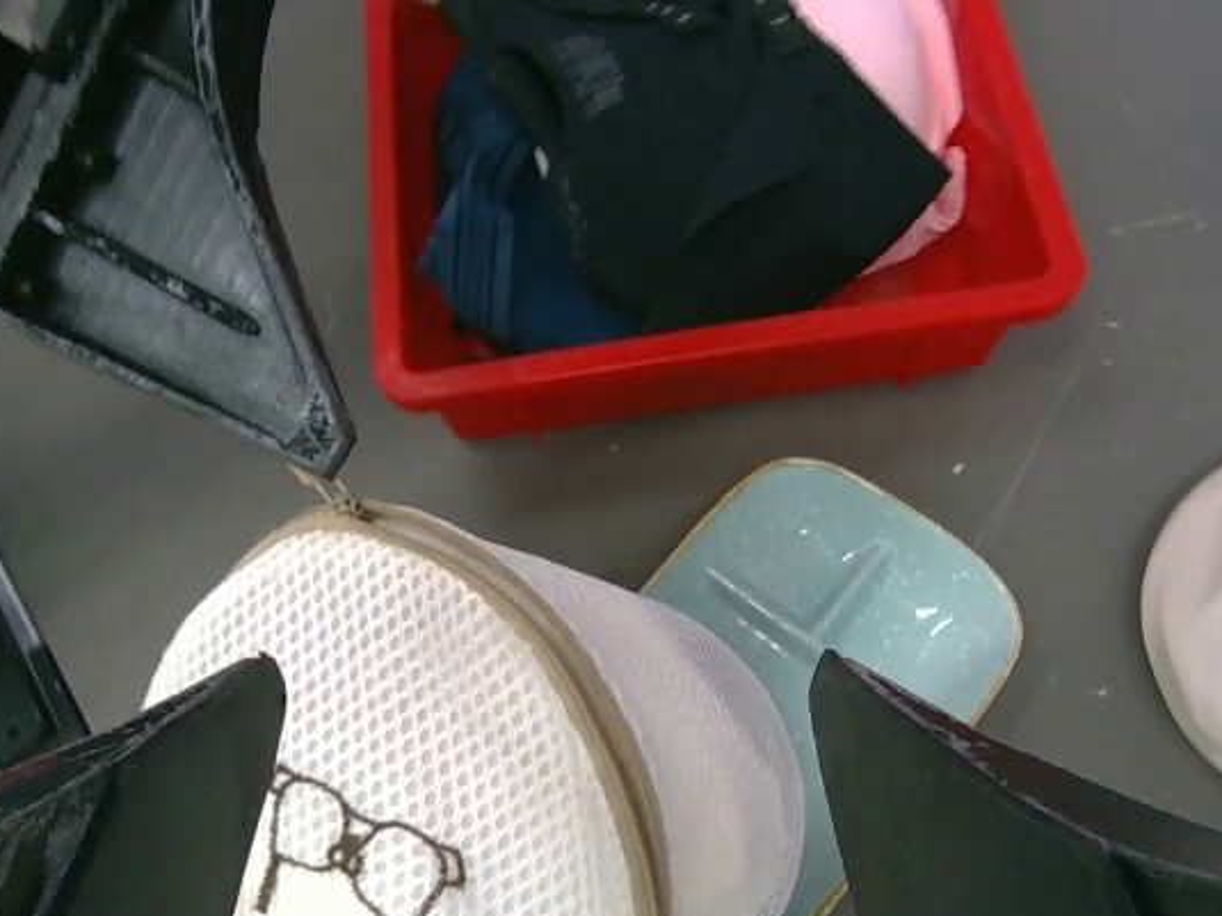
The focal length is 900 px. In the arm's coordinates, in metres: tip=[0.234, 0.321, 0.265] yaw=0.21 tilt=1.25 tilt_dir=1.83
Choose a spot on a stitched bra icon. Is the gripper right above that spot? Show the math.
Stitched bra icon: pixel (323, 834)
Spot straight below the gripper: (576, 731)
Error right in the picture ≈ -0.066 m
Error up in the picture ≈ -0.020 m
Picture right, in the arm's axes = (cos(yaw), sin(yaw)) = (cos(0.21), sin(0.21)) = (0.978, 0.208)
Picture up, in the arm's axes = (-sin(yaw), cos(yaw)) = (-0.208, 0.978)
Move = error right · picture right + error up · picture up = -0.066 · (0.978, 0.208) + (-0.020) · (-0.208, 0.978) = (-0.060, -0.033) m
New position = tip + move = (0.234, 0.321) + (-0.060, -0.033) = (0.174, 0.288) m
Length of the move = √((-0.060)² + (-0.033)²) = 0.068 m
Lined up (within 0.02 m)? 0.068 ≥ 0.02, so no
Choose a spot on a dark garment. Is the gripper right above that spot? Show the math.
Dark garment: pixel (734, 177)
Spot straight below the gripper: (576, 731)
Error right in the picture ≈ 0.052 m
Error up in the picture ≈ 0.225 m
Picture right, in the arm's axes = (cos(yaw), sin(yaw)) = (cos(0.21), sin(0.21)) = (0.978, 0.208)
Picture up, in the arm's axes = (-sin(yaw), cos(yaw)) = (-0.208, 0.978)
Move = error right · picture right + error up · picture up = 0.052 · (0.978, 0.208) + 0.225 · (-0.208, 0.978) = (0.004, 0.231) m
New position = tip + move = (0.234, 0.321) + (0.004, 0.231) = (0.238, 0.552) m
Length of the move = √(0.004² + 0.231²) = 0.231 m
Lined up (within 0.02 m)? 0.231 ≥ 0.02, so no
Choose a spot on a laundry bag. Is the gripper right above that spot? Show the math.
Laundry bag: pixel (531, 834)
Spot straight below the gripper: (576, 731)
Error right in the picture ≈ -0.011 m
Error up in the picture ≈ -0.020 m
Picture right, in the arm's axes = (cos(yaw), sin(yaw)) = (cos(0.21), sin(0.21)) = (0.978, 0.208)
Picture up, in the arm's axes = (-sin(yaw), cos(yaw)) = (-0.208, 0.978)
Move = error right · picture right + error up · picture up = -0.011 · (0.978, 0.208) + (-0.020) · (-0.208, 0.978) = (-0.007, -0.022) m
New position = tip + move = (0.234, 0.321) + (-0.007, -0.022) = (0.227, 0.299) m
Length of the move = √((-0.007)² + (-0.022)²) = 0.023 m
Lined up (within 0.02 m)? 0.023 ≥ 0.02, so no
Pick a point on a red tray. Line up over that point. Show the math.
Red tray: pixel (930, 314)
Spot straight below the gripper: (576, 731)
Error right in the picture ≈ 0.128 m
Error up in the picture ≈ 0.182 m
Picture right, in the arm's axes = (cos(yaw), sin(yaw)) = (cos(0.21), sin(0.21)) = (0.978, 0.208)
Picture up, in the arm's axes = (-sin(yaw), cos(yaw)) = (-0.208, 0.978)
Move = error right · picture right + error up · picture up = 0.128 · (0.978, 0.208) + 0.182 · (-0.208, 0.978) = (0.087, 0.205) m
New position = tip + move = (0.234, 0.321) + (0.087, 0.205) = (0.321, 0.526) m
Length of the move = √(0.087² + 0.205²) = 0.223 m
Lined up to begin with (within 0.02 m)? 0.223 ≥ 0.02, so no
